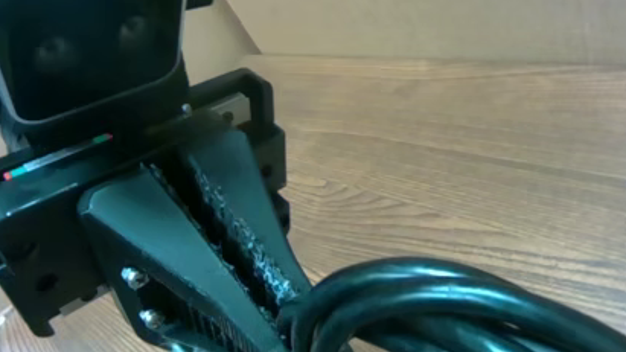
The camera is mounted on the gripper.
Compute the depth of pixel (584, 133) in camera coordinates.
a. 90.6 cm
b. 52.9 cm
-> b
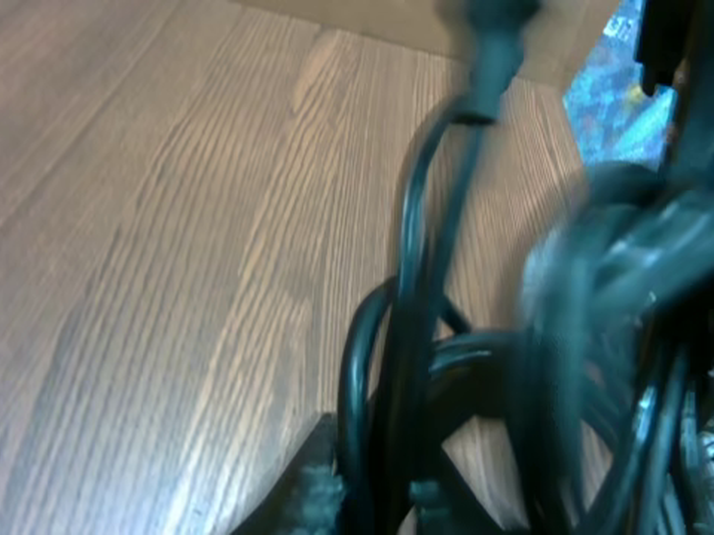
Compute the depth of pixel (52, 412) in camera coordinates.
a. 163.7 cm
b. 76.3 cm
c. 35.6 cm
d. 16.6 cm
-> c
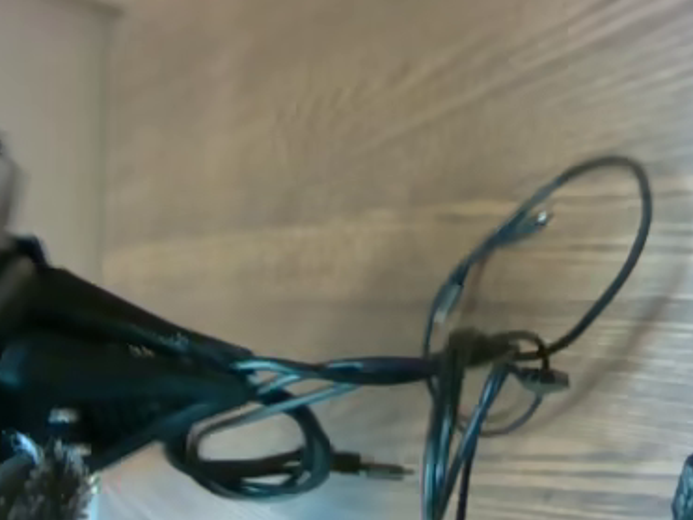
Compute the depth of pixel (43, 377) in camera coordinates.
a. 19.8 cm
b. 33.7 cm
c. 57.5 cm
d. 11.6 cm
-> a
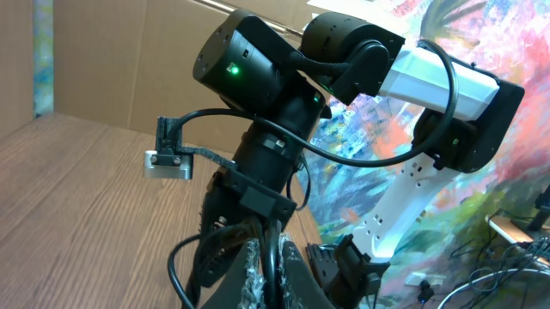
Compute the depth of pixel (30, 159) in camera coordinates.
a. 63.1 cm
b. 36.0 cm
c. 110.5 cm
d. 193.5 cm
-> a
